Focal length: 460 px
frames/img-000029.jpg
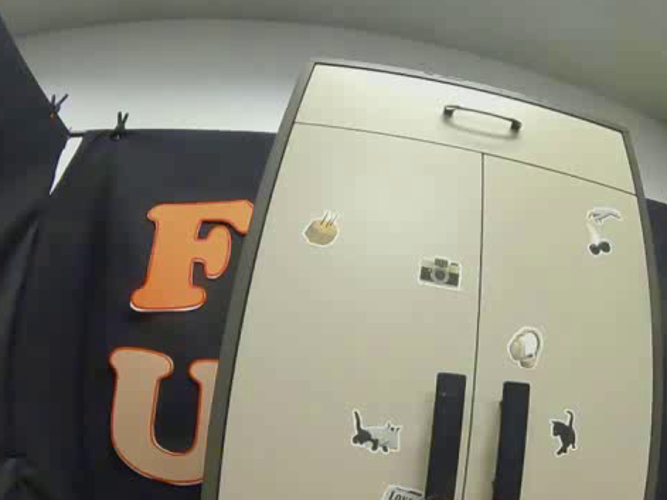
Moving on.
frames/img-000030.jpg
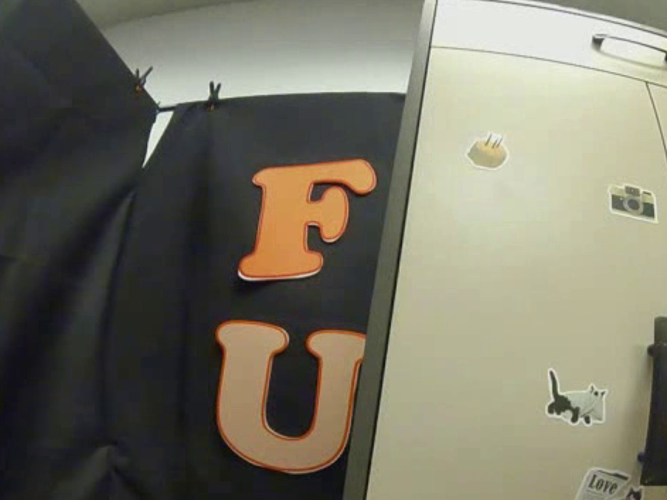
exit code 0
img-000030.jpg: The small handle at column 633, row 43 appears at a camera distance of 46.0 cm.
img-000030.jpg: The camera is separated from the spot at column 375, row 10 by 195.0 cm.
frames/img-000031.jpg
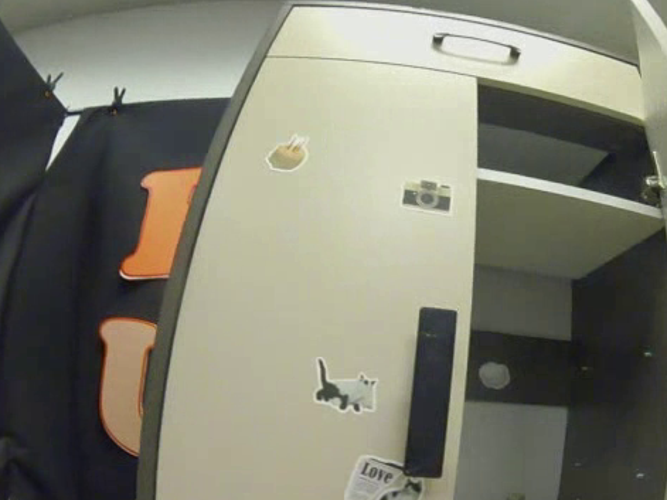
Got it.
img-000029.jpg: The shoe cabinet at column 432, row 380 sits 45.4 cm from the camera.
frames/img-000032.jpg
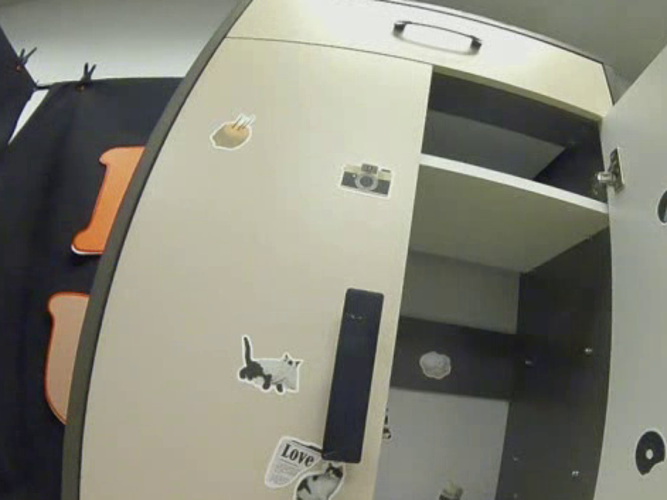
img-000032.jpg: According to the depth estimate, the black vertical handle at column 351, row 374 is 32.5 cm from the camera.
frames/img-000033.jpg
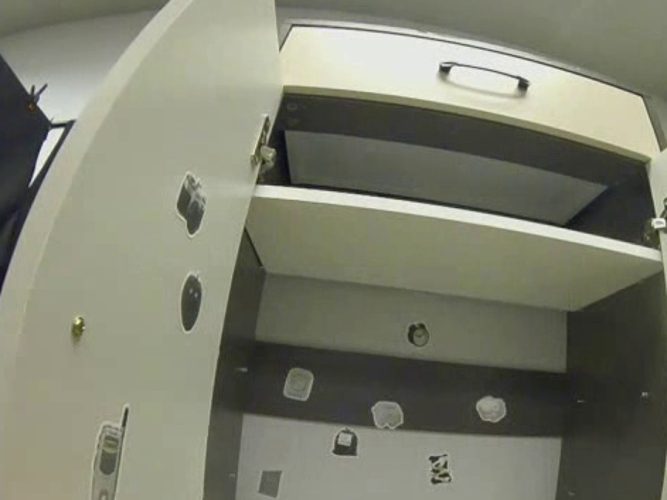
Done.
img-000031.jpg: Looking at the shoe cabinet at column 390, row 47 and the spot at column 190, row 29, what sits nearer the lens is the shoe cabinet at column 390, row 47.
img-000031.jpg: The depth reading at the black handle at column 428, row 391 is 31.9 cm.
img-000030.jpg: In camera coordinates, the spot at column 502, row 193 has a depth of 38.4 cm.
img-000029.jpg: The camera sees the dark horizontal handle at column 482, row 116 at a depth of 64.2 cm.
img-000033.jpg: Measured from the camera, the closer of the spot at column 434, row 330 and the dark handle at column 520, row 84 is the dark handle at column 520, row 84.
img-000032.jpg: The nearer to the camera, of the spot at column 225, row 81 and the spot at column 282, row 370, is the spot at column 282, row 370.
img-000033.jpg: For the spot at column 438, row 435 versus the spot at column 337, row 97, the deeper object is the spot at column 438, row 435.
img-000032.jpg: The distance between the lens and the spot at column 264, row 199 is 41.7 cm.
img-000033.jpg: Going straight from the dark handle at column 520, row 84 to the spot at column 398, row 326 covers 12.9 cm.
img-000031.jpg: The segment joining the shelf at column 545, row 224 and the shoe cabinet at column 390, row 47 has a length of 32.8 cm.
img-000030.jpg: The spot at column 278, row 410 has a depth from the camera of 84.1 cm.
